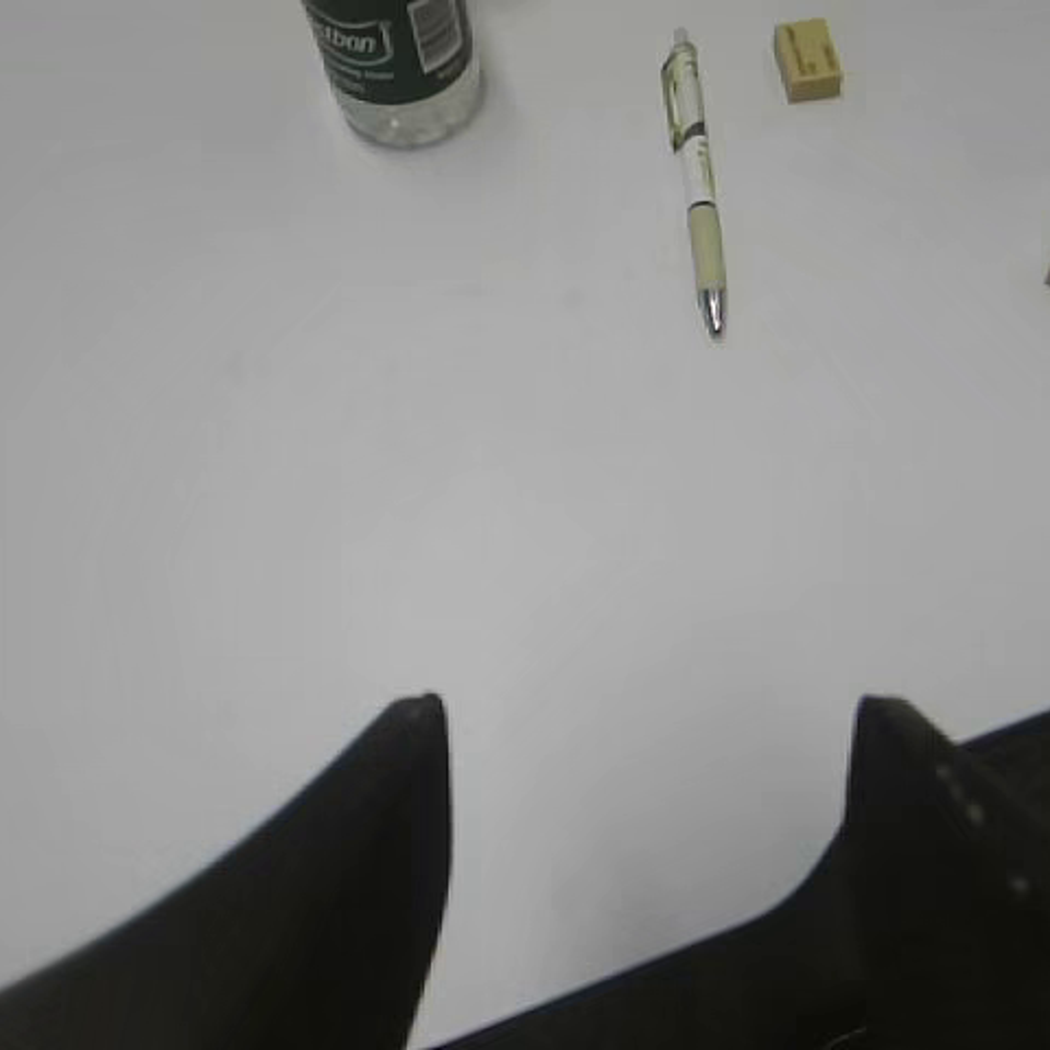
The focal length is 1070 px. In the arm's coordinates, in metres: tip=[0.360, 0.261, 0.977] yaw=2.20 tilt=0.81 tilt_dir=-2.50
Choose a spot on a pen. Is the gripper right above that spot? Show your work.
Pen: pixel (696, 189)
Where the gripper would land: (637, 905)
Offset right in the picture: about 0.022 m
Offset up in the picture: about 0.253 m
Picture right, in the arm's axes = (cos(yaw), sin(yaw)) = (cos(2.20), sin(2.20)) = (-0.589, 0.808)
Picture up, in the arm's axes = (-sin(yaw), cos(yaw)) = (-0.808, -0.589)
Move = offset right * picture right + offset up * picture up = 0.022 * (-0.589, 0.808) + 0.253 * (-0.808, -0.589) = (-0.217, -0.131) m
Target = tip + move = (0.360, 0.261) + (-0.217, -0.131) = (0.143, 0.130) m
Distance to move = sqrt((-0.217)^2 + (-0.131)^2) = 0.253 m
Lined up (within 0.02 m)? 0.253 >= 0.02, so no
